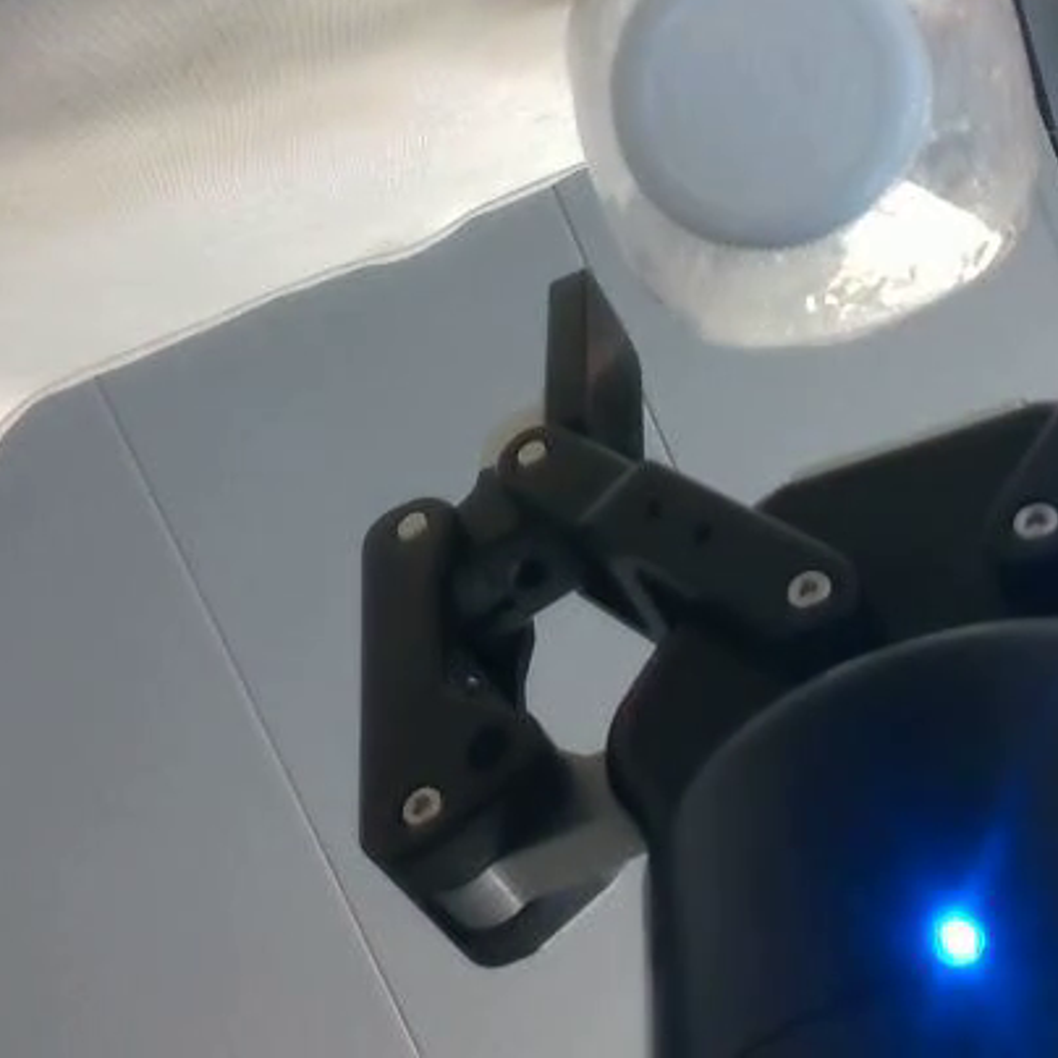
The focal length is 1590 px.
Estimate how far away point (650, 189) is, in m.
0.162
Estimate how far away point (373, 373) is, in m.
1.141
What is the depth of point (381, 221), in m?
0.534
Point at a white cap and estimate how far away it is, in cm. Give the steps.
Pixel: (773, 82)
Edges: (619, 143), (917, 34)
Apparent span = √((917 - 619)² + (143 - 34)²) = 317 px
Actual span ≈ 3.1 cm
Distance = focal length · actual span / apparent span = 1590 · 3.1 / 317 = 15.5 cm
